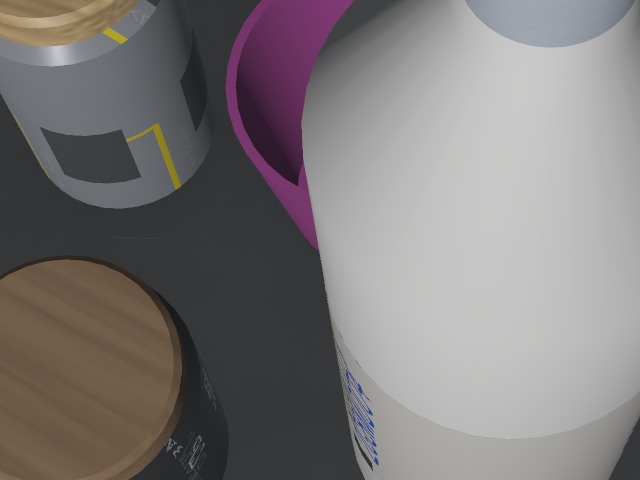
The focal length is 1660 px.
Let me know how far beyond the spot at (590, 392) the spot at (304, 223) sits along the viewing direction.
A) 7 inches
B) 14 inches
=> A)
Let me know how far beyond the spot at (585, 308) the spot at (599, 437) sits along the viewing direction.
A) 12 inches
B) 4 inches
C) 7 inches
=> B)
So how far away from us is the spot at (68, 410) in this picture?
A) 33 inches
B) 18 inches
=> B)
Estimate the true distance between the spot at (585, 308) and the spot at (590, 392).
A) 2 inches
B) 1 inch
=> A)
In terms of distance to the camera, which is greater: the spot at (121, 192) or the spot at (78, 453)?
A) the spot at (78, 453)
B) the spot at (121, 192)
=> B)
